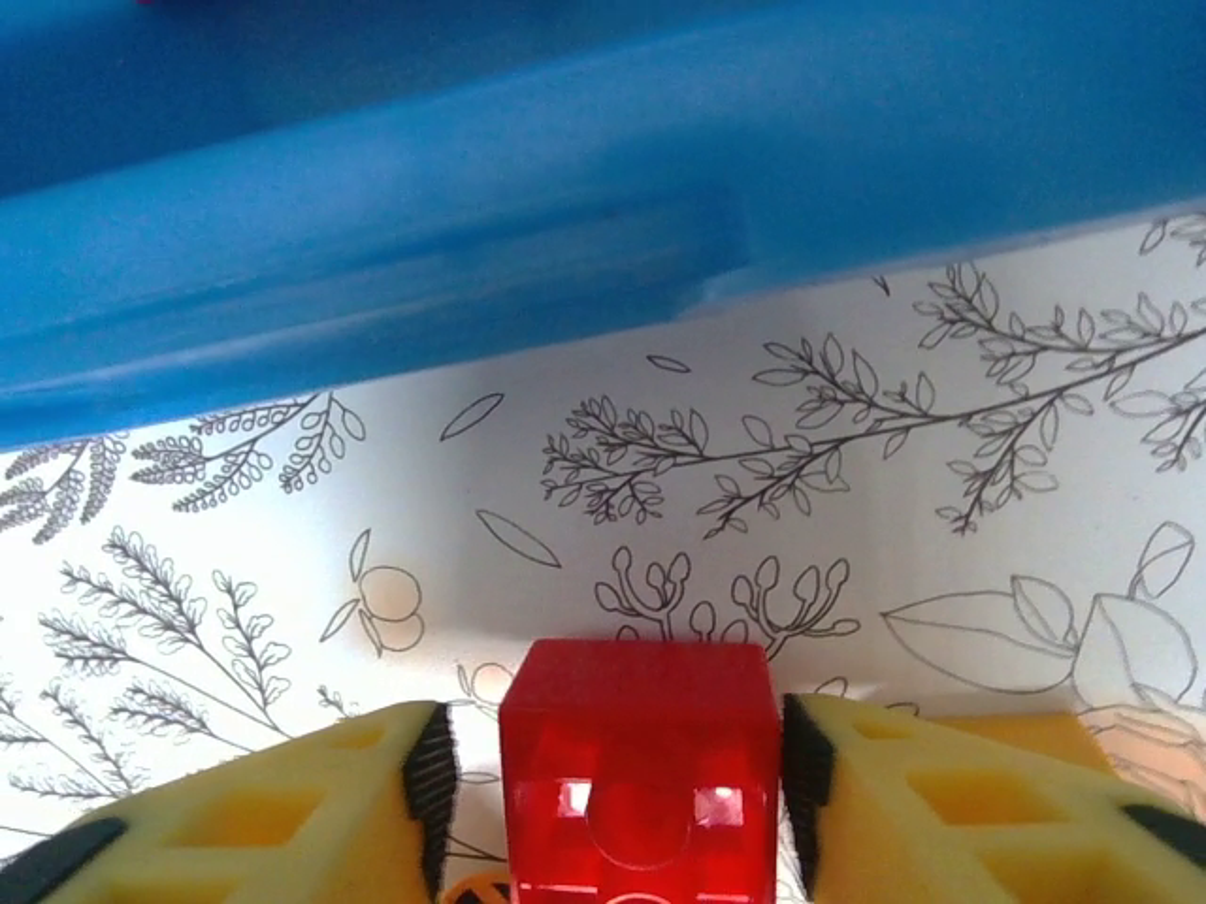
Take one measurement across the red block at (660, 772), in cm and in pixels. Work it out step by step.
True span ≈ 3.1 cm
Edges: (504, 772), (777, 772)
Span in pixels = 777 - 504 = 273 px
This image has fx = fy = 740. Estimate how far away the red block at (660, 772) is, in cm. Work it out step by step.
Distance = focal length * true span / span in pixels = 740 * 3.1 / 273 = 8.4 cm
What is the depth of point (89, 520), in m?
0.113
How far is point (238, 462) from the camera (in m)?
0.109
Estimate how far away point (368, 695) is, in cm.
11.2
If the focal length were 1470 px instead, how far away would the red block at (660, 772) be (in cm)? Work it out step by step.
Distance = focal length * true span / span in pixels = 1470 * 3.1 / 273 = 16.7 cm
